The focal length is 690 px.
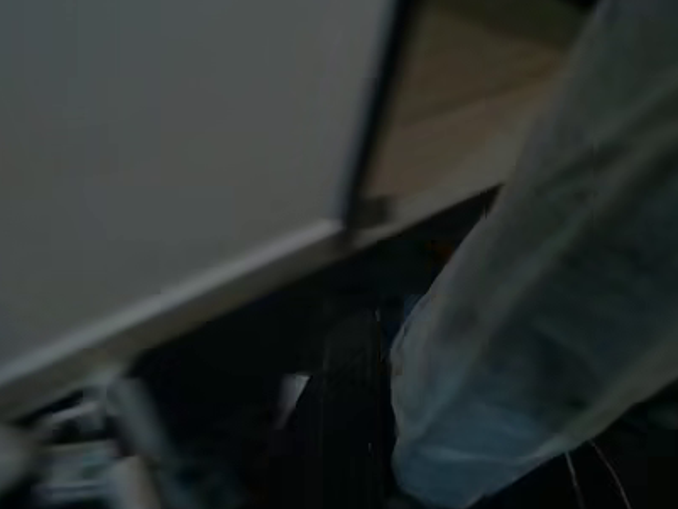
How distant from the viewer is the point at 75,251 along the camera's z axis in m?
0.441

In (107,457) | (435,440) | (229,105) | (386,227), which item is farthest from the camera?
(386,227)

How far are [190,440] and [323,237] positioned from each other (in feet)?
0.645

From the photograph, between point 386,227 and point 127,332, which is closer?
point 127,332

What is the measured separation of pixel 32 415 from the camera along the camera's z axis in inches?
20.97

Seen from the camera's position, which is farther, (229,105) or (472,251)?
(229,105)

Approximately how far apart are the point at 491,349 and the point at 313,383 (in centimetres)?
2.5

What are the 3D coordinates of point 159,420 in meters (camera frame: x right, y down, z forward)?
(-0.137, 0.128, 0.537)

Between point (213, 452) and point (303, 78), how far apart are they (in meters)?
0.288

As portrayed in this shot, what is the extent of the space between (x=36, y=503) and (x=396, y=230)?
0.366 meters

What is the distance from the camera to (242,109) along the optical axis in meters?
0.419

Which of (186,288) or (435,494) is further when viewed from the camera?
(186,288)

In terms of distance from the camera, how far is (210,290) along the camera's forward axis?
0.556 m

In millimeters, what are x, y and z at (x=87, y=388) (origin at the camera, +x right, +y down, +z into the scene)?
(-196, 104, 548)

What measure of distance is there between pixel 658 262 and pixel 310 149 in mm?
442

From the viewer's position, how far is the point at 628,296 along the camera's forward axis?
6.1 cm

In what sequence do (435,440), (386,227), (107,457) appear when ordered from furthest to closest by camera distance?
(386,227) > (107,457) > (435,440)

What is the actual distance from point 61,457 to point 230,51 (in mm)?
322

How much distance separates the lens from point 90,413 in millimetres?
537

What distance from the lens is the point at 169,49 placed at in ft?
1.154

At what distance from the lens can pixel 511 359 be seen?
6.2 cm

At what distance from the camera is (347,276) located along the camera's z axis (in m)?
0.618

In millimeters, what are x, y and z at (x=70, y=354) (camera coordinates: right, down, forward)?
(-197, 73, 517)
